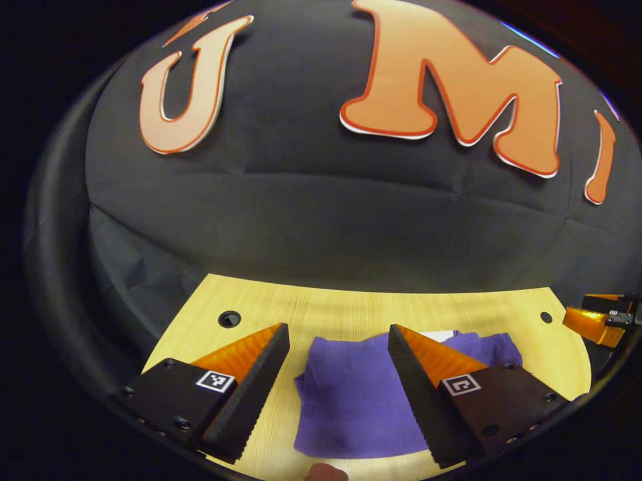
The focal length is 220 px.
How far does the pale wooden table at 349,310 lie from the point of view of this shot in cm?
46.3
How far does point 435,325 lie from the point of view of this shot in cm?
40.3
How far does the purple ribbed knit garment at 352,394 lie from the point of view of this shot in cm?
27.6
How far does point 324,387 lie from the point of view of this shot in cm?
29.2
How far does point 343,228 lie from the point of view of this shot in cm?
38.9
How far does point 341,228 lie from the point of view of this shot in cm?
39.0
